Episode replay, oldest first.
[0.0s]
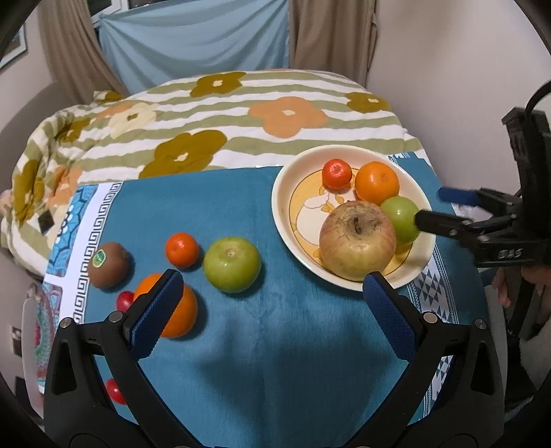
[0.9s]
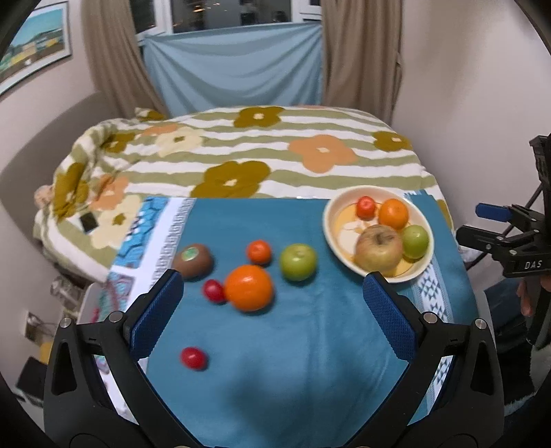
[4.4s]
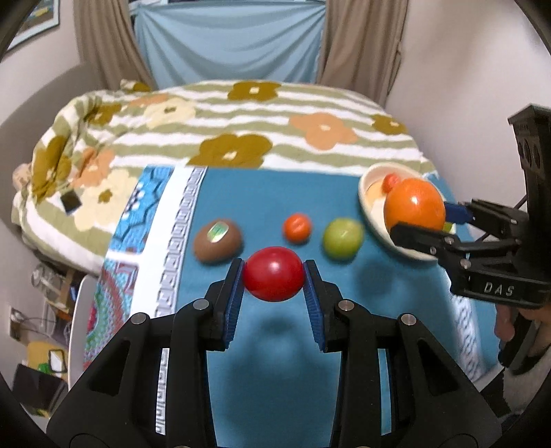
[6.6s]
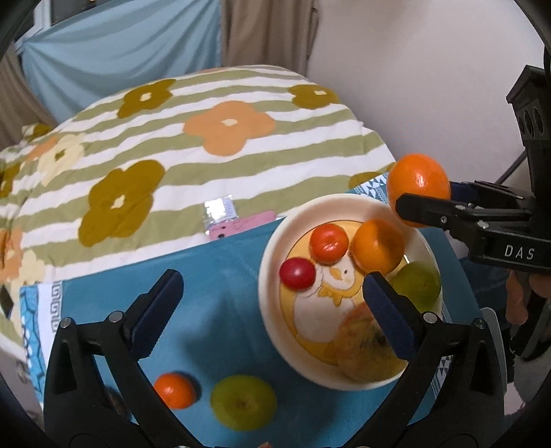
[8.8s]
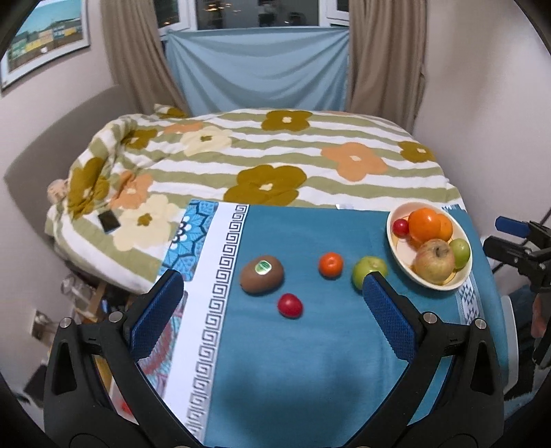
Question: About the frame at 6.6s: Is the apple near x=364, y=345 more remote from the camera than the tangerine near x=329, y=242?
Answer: no

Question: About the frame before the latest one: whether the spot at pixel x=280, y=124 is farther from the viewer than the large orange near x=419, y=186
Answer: yes

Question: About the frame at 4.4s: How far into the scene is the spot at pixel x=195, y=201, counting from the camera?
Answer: About 12.3 in.

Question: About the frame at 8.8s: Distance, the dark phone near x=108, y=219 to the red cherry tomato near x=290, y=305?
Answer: Just about 30.9 in.

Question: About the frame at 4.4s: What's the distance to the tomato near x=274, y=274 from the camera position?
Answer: The depth is 4.1 in.

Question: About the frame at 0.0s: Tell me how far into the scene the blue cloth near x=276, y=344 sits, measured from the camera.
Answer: I'd estimate 6.5 in.

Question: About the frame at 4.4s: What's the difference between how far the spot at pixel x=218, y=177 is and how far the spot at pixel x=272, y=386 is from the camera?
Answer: About 7.2 in.

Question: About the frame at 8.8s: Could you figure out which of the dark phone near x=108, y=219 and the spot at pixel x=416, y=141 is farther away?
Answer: the spot at pixel x=416, y=141

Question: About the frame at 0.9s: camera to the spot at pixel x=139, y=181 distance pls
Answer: 31.2 in, roughly.

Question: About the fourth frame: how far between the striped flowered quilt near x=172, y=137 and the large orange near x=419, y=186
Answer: It comes to 24.9 in.

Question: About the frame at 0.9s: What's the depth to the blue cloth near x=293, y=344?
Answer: It's 9.0 in away.

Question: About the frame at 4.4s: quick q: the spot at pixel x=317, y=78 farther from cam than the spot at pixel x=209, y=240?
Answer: yes

